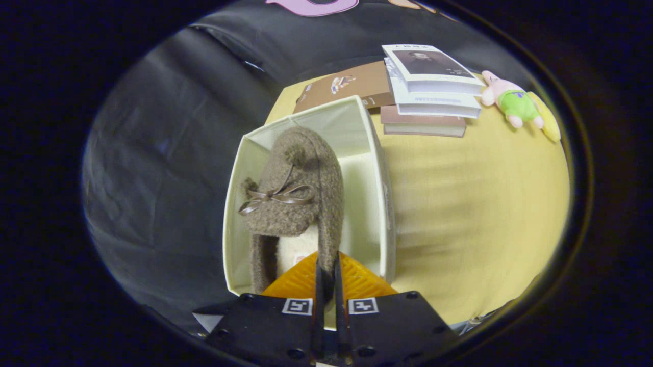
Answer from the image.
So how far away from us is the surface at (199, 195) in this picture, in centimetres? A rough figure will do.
The surface at (199, 195) sits about 50 cm away.
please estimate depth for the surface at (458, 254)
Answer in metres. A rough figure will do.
Maybe 0.20 m.
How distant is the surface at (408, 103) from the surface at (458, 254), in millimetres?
It comes to 313 mm.
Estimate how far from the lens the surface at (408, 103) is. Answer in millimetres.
Roughly 239 mm from the viewpoint.
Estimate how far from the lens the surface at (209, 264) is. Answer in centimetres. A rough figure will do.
Depth: 51 cm.
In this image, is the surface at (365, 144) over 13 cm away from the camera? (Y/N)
Y.
